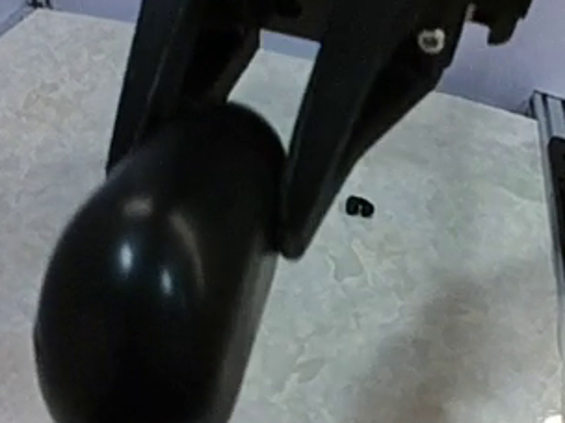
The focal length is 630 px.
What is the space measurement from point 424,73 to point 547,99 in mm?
741

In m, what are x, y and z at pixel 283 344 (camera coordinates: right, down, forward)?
(0.000, 0.099, 0.466)

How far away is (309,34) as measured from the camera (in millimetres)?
161

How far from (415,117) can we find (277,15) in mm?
579

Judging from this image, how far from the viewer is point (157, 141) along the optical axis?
9.0 cm

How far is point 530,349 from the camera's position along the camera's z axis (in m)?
0.48

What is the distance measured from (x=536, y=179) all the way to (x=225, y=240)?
0.65 m

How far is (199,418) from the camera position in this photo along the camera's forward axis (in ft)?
0.23

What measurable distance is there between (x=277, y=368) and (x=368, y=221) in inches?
7.21

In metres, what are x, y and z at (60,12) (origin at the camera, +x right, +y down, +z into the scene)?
(-0.315, -0.279, 0.826)

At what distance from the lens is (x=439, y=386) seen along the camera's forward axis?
1.472 feet

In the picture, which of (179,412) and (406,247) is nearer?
(179,412)

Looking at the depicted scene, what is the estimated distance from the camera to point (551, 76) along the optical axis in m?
0.79

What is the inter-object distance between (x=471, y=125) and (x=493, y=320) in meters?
0.30

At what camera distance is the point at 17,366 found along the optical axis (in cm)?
42.3

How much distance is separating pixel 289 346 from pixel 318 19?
0.34 metres

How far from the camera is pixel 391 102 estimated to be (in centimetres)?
14.0

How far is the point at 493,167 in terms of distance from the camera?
66.3 centimetres

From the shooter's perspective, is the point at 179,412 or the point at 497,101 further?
the point at 497,101

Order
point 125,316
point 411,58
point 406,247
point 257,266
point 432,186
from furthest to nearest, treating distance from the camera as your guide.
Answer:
point 432,186 → point 406,247 → point 411,58 → point 257,266 → point 125,316

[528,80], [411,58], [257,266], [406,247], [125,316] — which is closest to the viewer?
[125,316]

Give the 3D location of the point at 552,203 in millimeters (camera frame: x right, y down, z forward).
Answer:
(288, -10, 633)

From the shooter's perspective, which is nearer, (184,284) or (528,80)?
(184,284)
